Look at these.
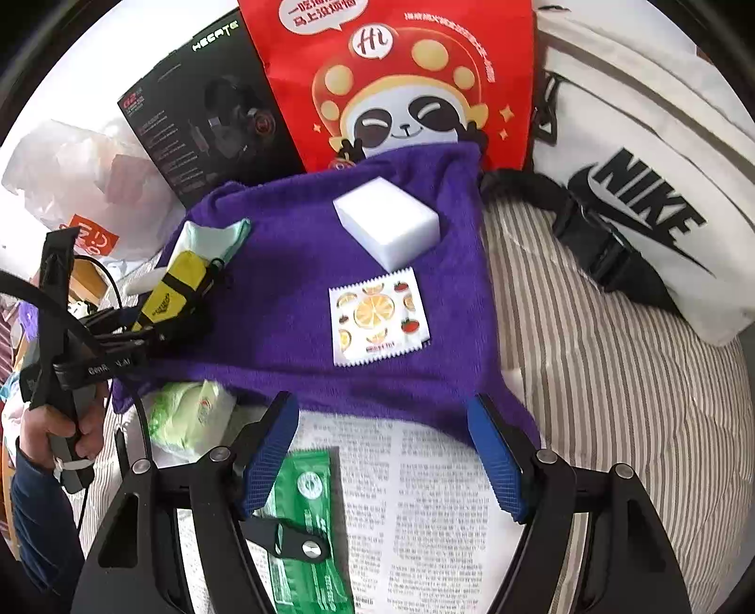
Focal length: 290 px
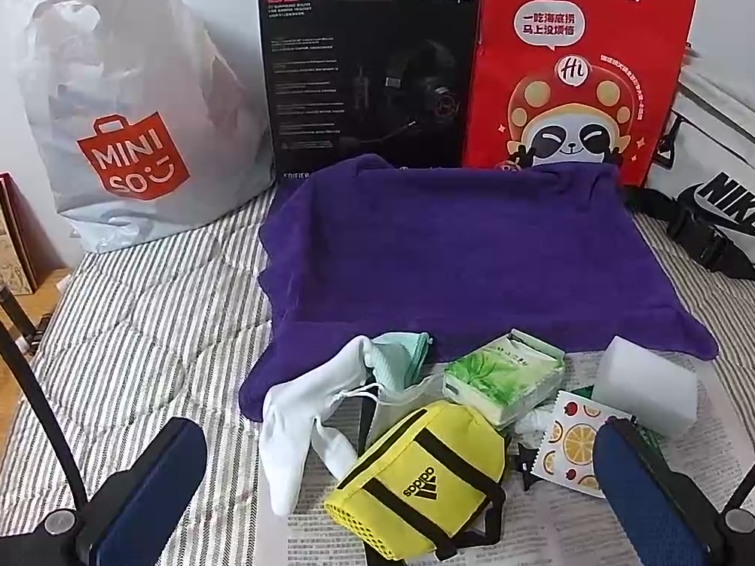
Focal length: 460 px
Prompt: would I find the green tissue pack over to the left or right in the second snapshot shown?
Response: right

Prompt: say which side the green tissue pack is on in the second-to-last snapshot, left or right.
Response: left

